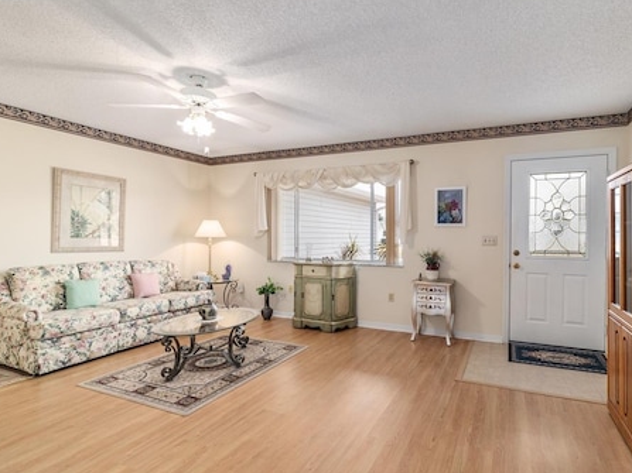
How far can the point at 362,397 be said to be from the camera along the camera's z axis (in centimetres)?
275

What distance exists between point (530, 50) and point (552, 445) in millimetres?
2539

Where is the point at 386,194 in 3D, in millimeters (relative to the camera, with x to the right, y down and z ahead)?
(974, -564, 4709)

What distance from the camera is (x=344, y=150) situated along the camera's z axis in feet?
16.3

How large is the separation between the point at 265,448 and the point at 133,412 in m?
1.10

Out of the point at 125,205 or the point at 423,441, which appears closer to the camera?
the point at 423,441

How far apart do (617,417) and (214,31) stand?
3541 millimetres

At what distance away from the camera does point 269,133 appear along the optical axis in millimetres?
4628

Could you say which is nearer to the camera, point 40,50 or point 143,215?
point 40,50

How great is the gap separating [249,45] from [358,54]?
28.9 inches

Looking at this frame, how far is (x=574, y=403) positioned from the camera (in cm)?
244

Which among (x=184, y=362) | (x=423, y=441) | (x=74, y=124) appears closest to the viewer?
(x=423, y=441)

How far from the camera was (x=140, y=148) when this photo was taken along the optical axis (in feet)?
17.2

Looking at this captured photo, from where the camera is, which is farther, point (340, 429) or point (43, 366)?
point (43, 366)

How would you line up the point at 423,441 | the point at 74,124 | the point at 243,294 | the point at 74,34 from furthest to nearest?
the point at 243,294 → the point at 74,124 → the point at 74,34 → the point at 423,441

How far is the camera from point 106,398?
9.71ft

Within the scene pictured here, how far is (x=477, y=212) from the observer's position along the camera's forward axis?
4.12 metres

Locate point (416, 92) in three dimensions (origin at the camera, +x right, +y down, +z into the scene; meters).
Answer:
(0.91, -1.28, 3.12)

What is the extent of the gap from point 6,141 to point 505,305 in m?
5.57

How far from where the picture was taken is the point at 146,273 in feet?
16.3

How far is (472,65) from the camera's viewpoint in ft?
8.37

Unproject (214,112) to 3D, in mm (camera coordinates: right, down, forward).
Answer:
(-925, -1180, 3601)

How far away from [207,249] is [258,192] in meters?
1.36
